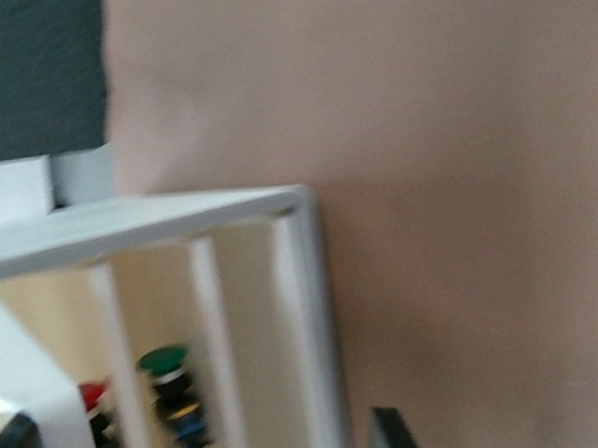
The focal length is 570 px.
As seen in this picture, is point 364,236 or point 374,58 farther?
point 364,236

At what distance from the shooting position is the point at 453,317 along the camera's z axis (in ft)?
1.043

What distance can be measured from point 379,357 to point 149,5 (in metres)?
0.408

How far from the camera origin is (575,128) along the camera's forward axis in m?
0.245

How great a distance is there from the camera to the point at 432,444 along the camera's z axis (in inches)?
13.81

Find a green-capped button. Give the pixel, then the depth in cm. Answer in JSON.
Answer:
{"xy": [169, 381], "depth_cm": 40.5}

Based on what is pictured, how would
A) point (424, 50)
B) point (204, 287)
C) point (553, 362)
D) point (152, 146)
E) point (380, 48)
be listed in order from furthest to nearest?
point (152, 146), point (204, 287), point (380, 48), point (424, 50), point (553, 362)

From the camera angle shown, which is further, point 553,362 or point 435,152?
point 435,152

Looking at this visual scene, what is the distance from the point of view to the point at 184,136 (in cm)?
54.5

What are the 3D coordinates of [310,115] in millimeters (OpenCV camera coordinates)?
(7, -73, 383)

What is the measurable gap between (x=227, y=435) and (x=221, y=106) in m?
0.263

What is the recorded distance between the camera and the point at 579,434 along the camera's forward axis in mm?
271

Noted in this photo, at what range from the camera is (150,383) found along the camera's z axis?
401mm

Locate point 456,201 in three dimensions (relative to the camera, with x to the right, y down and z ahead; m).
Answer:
(0.080, -0.012, 0.301)

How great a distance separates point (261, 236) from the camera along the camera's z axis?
40.3 centimetres

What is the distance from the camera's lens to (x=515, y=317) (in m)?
0.286

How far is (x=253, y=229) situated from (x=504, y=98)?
192 millimetres

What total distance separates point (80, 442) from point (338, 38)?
0.275 meters
